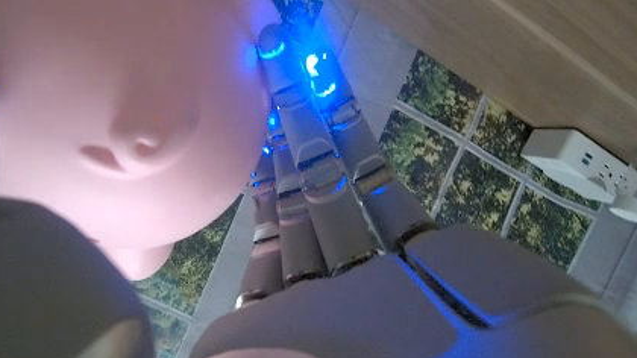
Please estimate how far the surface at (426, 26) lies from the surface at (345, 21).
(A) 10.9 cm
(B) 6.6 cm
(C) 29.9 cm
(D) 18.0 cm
(A) 10.9 cm
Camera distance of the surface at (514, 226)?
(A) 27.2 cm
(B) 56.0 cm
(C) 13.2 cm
(B) 56.0 cm
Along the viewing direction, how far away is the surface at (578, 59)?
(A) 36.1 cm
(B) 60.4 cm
(A) 36.1 cm
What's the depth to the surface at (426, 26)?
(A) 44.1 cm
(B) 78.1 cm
(A) 44.1 cm
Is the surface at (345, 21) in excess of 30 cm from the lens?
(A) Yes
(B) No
(A) Yes
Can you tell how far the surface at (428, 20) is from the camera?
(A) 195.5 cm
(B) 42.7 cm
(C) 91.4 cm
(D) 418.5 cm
(B) 42.7 cm
